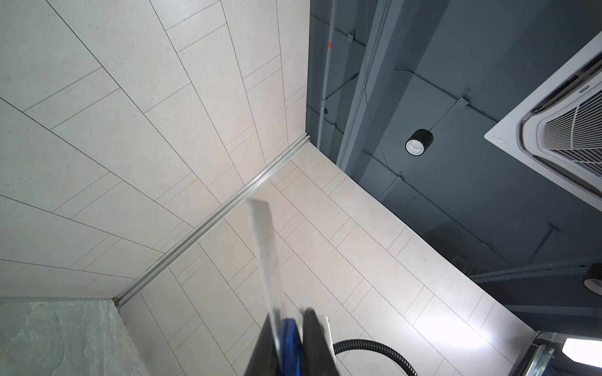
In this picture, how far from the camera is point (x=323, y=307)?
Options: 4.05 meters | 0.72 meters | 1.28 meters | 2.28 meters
0.72 meters
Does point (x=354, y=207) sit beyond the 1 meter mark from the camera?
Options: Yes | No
No
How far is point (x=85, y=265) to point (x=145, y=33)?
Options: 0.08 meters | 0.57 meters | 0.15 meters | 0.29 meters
0.57 meters
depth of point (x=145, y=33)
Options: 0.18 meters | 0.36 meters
0.36 meters
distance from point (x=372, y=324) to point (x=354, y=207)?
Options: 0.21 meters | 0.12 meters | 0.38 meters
0.38 meters
